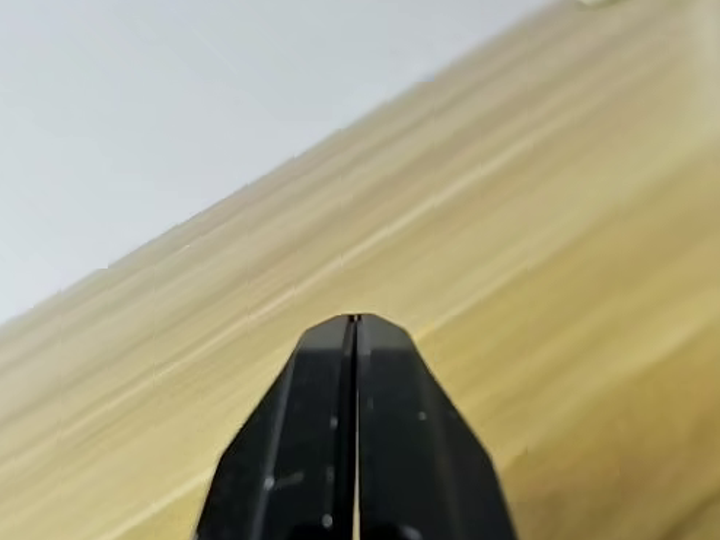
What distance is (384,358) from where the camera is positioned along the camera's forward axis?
0.073 m

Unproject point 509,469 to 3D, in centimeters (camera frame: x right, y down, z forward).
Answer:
(4.2, 5.5, 12.4)

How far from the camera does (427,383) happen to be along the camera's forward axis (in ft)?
0.229

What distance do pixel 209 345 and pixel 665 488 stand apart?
23.9 cm

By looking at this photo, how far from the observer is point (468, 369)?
0.162 metres

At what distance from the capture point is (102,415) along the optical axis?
257 mm

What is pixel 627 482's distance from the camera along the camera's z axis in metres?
0.106

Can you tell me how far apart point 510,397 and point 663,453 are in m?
0.043

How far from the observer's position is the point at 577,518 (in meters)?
0.105

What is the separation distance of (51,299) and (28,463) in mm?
386

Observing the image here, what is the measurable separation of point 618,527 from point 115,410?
25.6 centimetres

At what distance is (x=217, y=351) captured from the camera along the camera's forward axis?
10.35 inches

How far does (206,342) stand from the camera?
27.9cm

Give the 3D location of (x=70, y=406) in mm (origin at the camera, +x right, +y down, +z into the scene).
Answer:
(-190, 89, 283)

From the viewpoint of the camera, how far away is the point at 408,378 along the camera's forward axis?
6.9 centimetres

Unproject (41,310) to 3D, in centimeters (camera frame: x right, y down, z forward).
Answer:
(-39.9, 5.0, 54.2)
